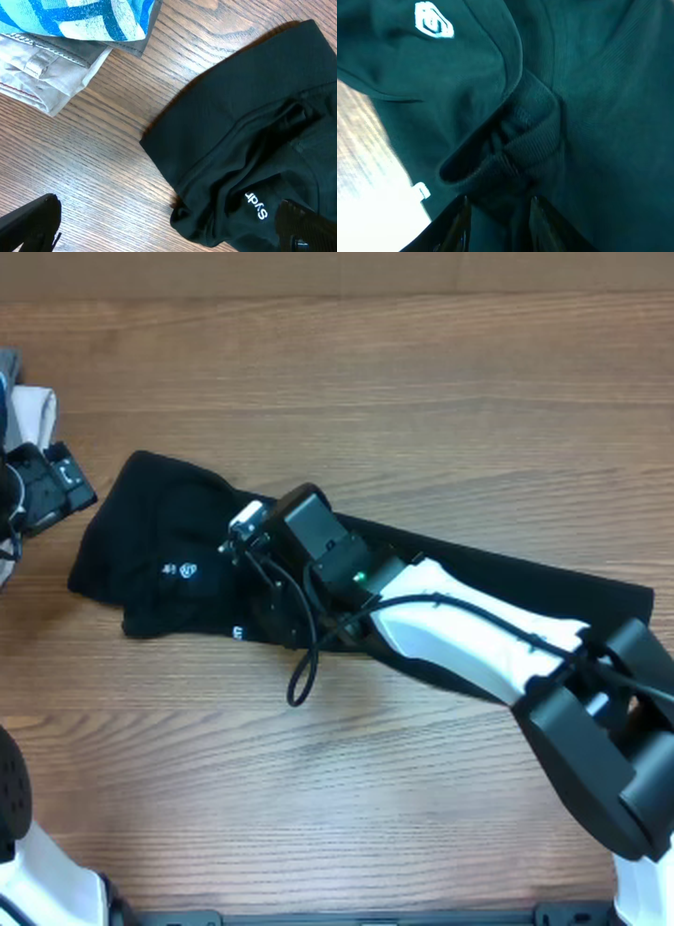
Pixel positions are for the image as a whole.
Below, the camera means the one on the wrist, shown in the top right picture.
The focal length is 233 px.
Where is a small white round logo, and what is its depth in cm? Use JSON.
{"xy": [433, 23], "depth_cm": 12.0}
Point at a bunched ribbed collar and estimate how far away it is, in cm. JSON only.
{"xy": [519, 138], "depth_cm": 11.5}
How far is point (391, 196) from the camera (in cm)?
13.8
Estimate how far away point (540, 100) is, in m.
0.12
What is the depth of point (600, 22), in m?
0.13
